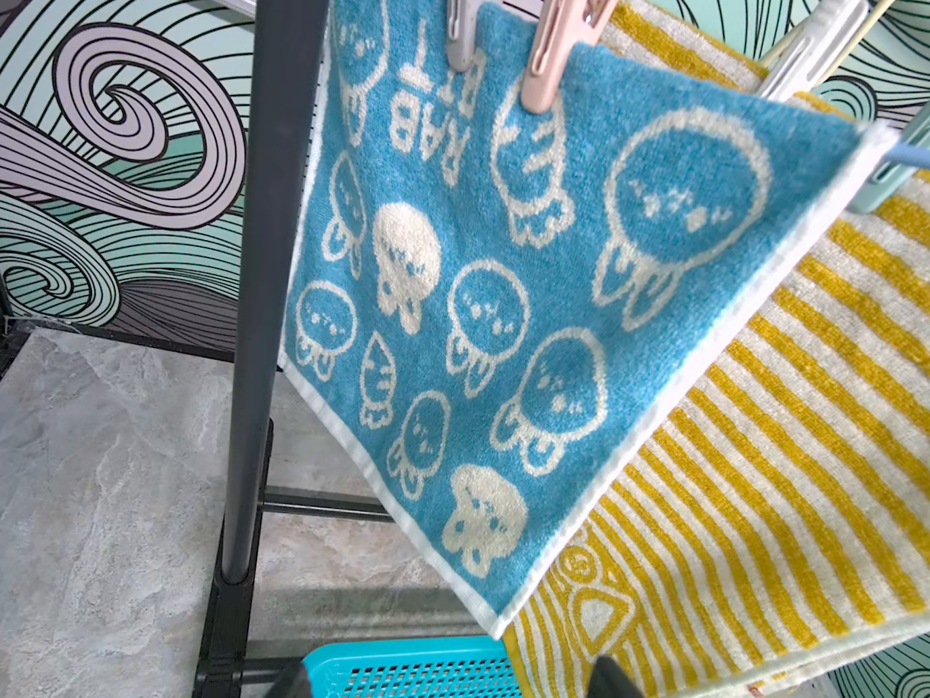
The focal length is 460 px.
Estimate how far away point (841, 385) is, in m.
0.186
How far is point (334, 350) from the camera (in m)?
0.319
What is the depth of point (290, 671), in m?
0.088
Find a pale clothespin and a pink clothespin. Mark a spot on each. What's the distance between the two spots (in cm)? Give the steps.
Pale clothespin: pixel (827, 28), depth ~ 13.5 cm
Pink clothespin: pixel (561, 28), depth ~ 15.8 cm
Offset across the image ~ 7.5 cm
Depth offset = 15.8 - 13.5 = 2.3 cm
Straight-line distance = sqrt(offset across the image**2 + depth offset**2) = sqrt(7.5**2 + 2.3**2) = 7.8 cm
